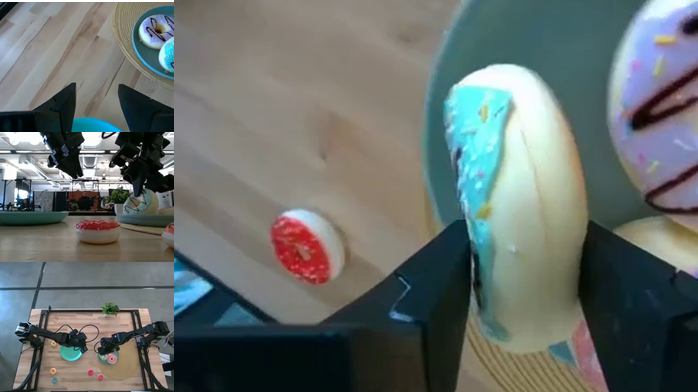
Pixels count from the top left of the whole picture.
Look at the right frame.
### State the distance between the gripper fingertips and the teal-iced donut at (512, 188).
2.7 centimetres from the fingertips.

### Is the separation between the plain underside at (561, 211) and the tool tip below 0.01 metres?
no

